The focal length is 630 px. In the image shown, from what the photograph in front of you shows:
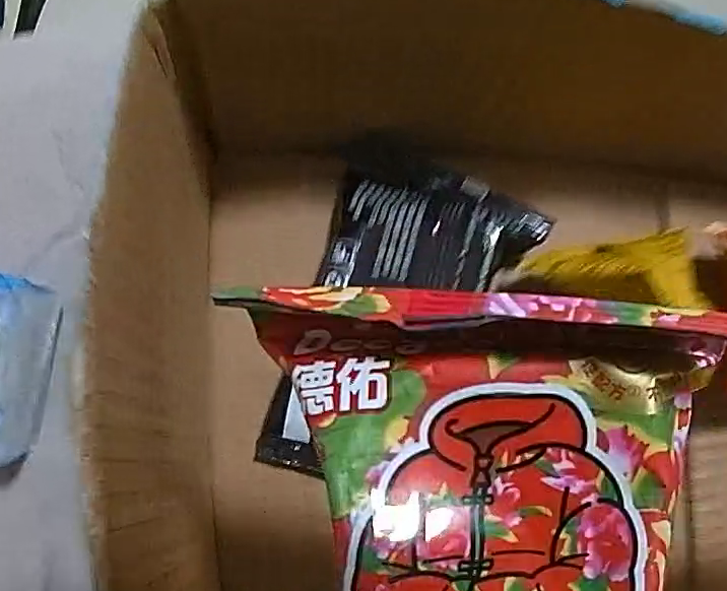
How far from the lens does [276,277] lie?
24.7 cm

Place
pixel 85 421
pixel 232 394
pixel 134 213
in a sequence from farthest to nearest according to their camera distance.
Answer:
pixel 232 394, pixel 134 213, pixel 85 421

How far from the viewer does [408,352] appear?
92 millimetres

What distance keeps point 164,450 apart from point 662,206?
0.236m

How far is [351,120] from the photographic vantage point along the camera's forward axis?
0.237m

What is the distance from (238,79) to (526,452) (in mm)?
169

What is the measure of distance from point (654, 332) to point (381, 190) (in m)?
0.166

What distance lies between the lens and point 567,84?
211 mm

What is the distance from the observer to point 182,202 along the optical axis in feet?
0.674

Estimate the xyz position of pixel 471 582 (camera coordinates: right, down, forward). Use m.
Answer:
(0.015, 0.041, 0.082)

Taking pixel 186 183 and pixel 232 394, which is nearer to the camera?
pixel 186 183

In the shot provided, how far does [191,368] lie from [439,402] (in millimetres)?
142

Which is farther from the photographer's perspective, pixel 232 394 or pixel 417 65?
pixel 232 394

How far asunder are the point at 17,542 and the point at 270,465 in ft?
0.381

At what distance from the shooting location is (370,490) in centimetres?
8.8

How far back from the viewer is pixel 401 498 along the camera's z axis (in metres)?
0.087

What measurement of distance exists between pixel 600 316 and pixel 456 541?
3.9 cm

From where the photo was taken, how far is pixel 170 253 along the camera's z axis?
0.193m

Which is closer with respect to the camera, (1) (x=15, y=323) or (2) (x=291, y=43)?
(2) (x=291, y=43)

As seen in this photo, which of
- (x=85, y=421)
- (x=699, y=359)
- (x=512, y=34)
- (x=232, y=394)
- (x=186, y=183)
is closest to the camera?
(x=699, y=359)

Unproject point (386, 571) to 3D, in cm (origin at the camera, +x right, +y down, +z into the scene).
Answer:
(0.2, 4.0, 8.4)

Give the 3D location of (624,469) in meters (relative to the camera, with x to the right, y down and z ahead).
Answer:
(0.038, 0.025, 0.083)

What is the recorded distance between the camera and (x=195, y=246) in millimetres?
224
